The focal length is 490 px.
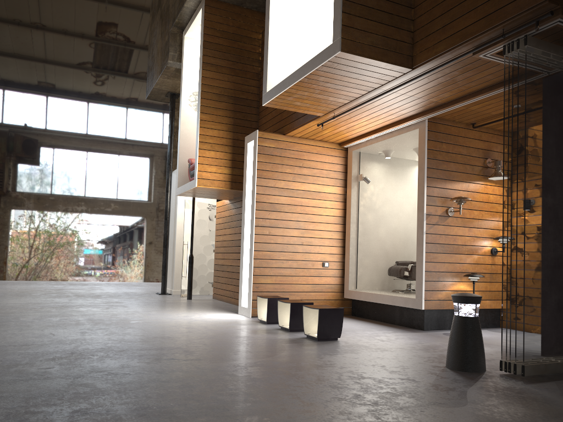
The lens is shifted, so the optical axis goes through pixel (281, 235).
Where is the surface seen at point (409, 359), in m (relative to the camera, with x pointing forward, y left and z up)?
(4.86, -1.28, -1.24)

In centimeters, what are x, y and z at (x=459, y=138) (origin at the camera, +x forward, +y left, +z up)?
(719, -263, 143)

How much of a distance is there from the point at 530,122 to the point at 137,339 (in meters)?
4.53

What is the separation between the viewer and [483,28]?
4.43 m

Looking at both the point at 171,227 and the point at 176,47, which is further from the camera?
the point at 171,227

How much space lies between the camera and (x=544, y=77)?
4.36 m

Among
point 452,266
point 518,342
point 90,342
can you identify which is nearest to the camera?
point 518,342

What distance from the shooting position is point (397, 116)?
6.98m

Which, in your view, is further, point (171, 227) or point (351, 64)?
point (171, 227)

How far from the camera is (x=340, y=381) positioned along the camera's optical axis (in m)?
3.84

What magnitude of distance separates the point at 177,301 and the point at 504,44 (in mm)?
7931

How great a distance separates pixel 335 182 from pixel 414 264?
197 centimetres

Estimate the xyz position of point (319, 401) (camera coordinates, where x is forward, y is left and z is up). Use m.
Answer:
(3.27, -0.26, -1.12)

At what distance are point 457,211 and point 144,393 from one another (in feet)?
16.9

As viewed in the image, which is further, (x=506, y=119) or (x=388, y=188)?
(x=388, y=188)

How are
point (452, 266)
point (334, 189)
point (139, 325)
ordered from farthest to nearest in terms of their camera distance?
point (334, 189), point (452, 266), point (139, 325)

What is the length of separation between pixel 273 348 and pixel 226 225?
19.0ft

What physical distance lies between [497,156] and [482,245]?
1.42 m

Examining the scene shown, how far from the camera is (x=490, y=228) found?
24.3ft

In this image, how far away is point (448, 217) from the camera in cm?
704

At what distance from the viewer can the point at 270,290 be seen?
26.4ft

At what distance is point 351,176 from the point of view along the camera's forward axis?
860cm

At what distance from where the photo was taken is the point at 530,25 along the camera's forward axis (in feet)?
13.8
